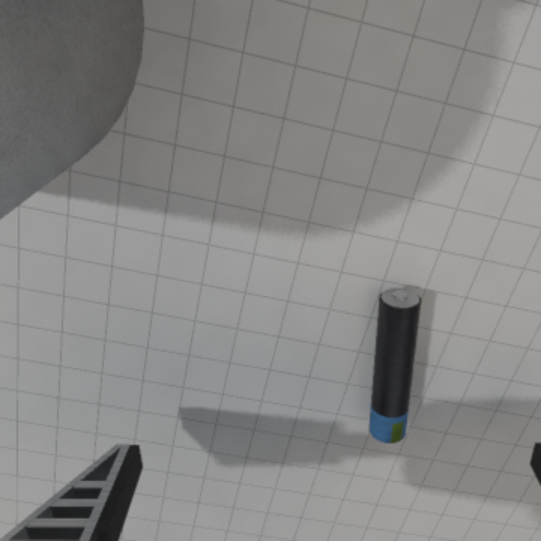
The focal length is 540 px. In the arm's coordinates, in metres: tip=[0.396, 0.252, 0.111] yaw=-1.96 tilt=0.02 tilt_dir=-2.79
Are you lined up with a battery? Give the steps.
Battery: at (394, 364)
Going straight down, the gripper lands at: (331, 406)
Gap right in the image ≈ 0.015 m
Gap up in the image ≈ 0.022 m
Image right, in the arm's axes = (cos(yaw), sin(yaw)) = (cos(-1.96), sin(-1.96)) = (-0.379, -0.925)
Image up, in the arm's axes = (-sin(yaw), cos(yaw)) = (0.925, -0.379)
Move = gap right × image right + gap up × image up = 0.015 × (-0.379, -0.925) + 0.022 × (0.925, -0.379) = (0.015, -0.022) m
New position = tip + move = (0.396, 0.252) + (0.015, -0.022) = (0.411, 0.230) m
Length of the move = √(0.015² + (-0.022)²) = 0.027 m
Lined up (within 0.02 m)? 0.027 ≥ 0.02, so no
